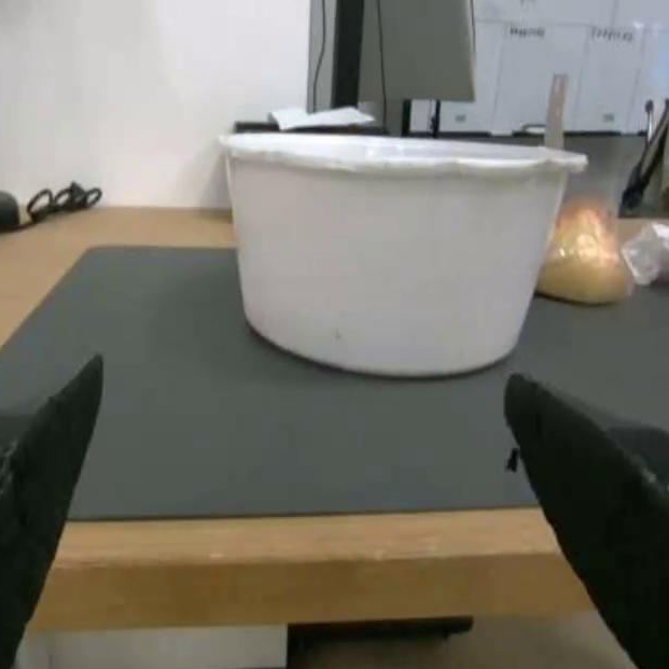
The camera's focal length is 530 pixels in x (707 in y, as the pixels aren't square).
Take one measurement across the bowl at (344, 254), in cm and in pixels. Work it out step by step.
Real size ≈ 18.1 cm
Edge pixels: (236, 248), (540, 265)
Apparent size = sqrt((540 - 236)^2 + (265 - 248)^2) = 304 px
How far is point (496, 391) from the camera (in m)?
0.306
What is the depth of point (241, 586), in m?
0.195
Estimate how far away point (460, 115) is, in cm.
270.0
